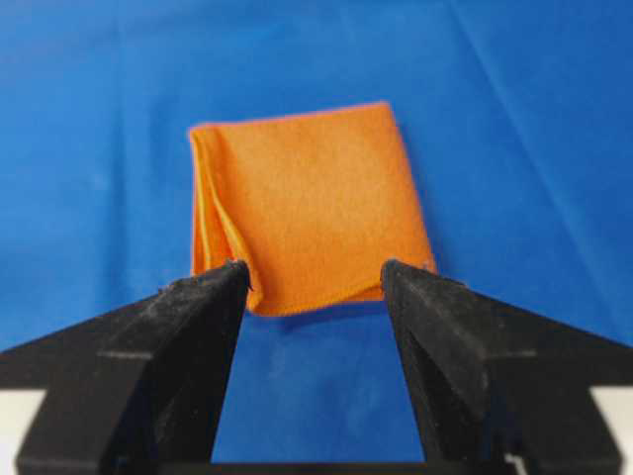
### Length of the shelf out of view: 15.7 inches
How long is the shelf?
The shelf is 15.7 inches long.

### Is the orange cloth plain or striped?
Plain

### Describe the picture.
A folded orange cloth lies on a blue surface, with two dark gripper fingers reaching in from the bottom of the view.

### Which is at a greater distance from the camera, the surface at (474, 434) or the orange towel seen at (308, 204)?
the orange towel seen at (308, 204)

### Give me the depth of the surface at (306, 166).
41.8 centimetres

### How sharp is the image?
The image is somewhat soft and low in resolution.

